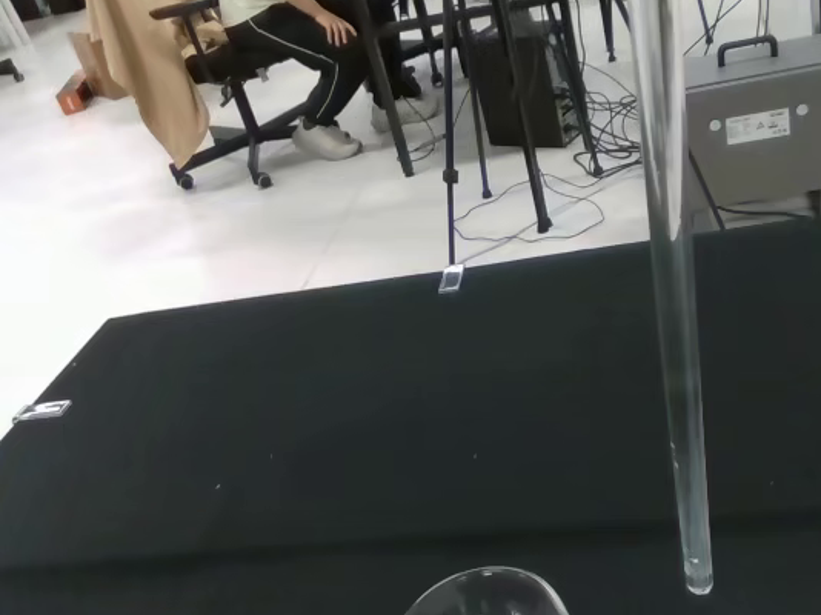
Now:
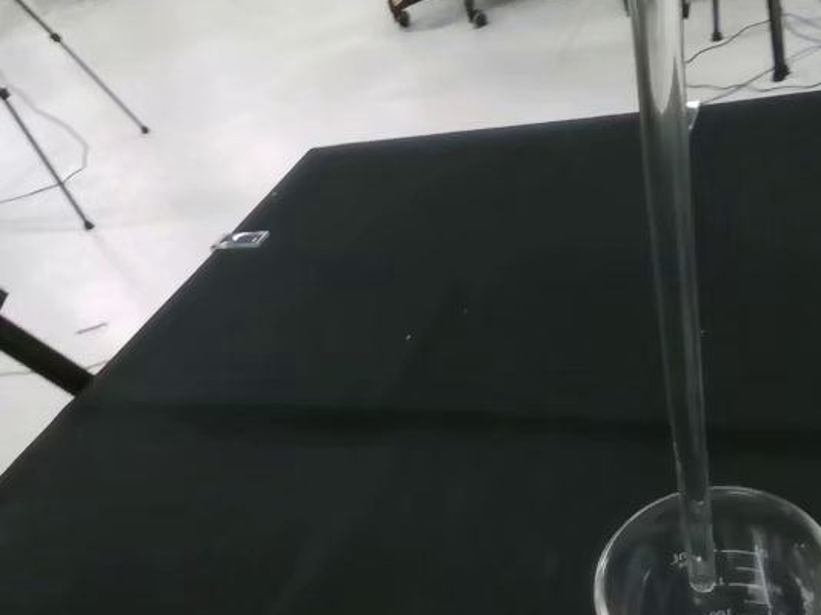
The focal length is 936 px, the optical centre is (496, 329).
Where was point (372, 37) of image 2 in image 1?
[154, 201]
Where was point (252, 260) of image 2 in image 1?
[54, 430]
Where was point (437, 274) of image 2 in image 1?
[241, 427]
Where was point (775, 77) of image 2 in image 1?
[540, 229]
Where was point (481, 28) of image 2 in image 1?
[266, 190]
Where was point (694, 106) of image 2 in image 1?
[458, 270]
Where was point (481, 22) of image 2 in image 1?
[266, 184]
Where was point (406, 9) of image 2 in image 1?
[189, 173]
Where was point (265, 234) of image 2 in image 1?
[67, 403]
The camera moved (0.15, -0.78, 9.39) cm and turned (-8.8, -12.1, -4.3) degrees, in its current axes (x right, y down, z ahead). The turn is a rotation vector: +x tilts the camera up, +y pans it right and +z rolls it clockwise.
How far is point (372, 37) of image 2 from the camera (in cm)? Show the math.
Match in image 1: (154, 201)
Lens distortion: small
Without the rotation = (154, 201) rotated by (8.8, 12.1, 4.3) degrees = (373, 43)
Parallax in y = 43 - 37 = 6 px, too small to triangulate
Depth by eye ≈ 343.6 cm
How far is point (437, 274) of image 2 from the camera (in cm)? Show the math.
Match in image 1: (241, 427)
Lens distortion: small
Without the rotation = (241, 427) rotated by (8.8, 12.1, 4.3) degrees = (444, 270)
Parallax in x = 444 - 437 = 7 px, too small to triangulate
Depth by eye ≈ 61.8 cm
